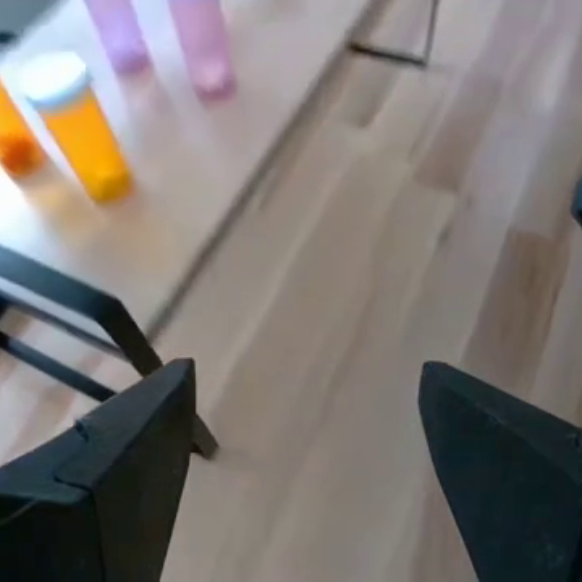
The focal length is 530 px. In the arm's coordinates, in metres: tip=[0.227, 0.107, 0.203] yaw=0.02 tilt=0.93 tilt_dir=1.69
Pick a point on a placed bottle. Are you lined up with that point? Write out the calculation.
Placed bottle: at (52, 78)
Where the gripper would land if lowered vertically: (340, 539)
Error right in the image ~ -0.094 m
Error up in the image ~ 0.133 m
Image right, in the arm's axes = (cos(yaw), sin(yaw)) = (cos(0.02), sin(0.02)) = (1.000, 0.020)
Image up, in the arm's axes = (-sin(yaw), cos(yaw)) = (-0.020, 1.000)
Move = error right * image right + error up * image up = -0.094 * (1.000, 0.020) + 0.133 * (-0.020, 1.000) = (-0.097, 0.131) m
New position = tip + move = (0.227, 0.107) + (-0.097, 0.131) = (0.130, 0.238) m
Length of the move = sqrt((-0.097)**2 + 0.131**2) = 0.163 m
Lined up (within 0.02 m)? 0.163 >= 0.02, so no
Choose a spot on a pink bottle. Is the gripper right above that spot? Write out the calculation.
Pink bottle: at (193, 34)
Where the gripper would land if lowered vertically: (340, 539)
Error right in the image ~ -0.051 m
Error up in the image ~ 0.197 m
Image right, in the arm's axes = (cos(yaw), sin(yaw)) = (cos(0.02), sin(0.02)) = (1.000, 0.020)
Image up, in the arm's axes = (-sin(yaw), cos(yaw)) = (-0.020, 1.000)
Move = error right * image right + error up * image up = -0.051 * (1.000, 0.020) + 0.197 * (-0.020, 1.000) = (-0.055, 0.196) m
New position = tip + move = (0.227, 0.107) + (-0.055, 0.196) = (0.172, 0.303) m
Length of the move = sqrt((-0.055)**2 + 0.196**2) = 0.204 m
Lined up (within 0.02 m)? 0.204 >= 0.02, so no
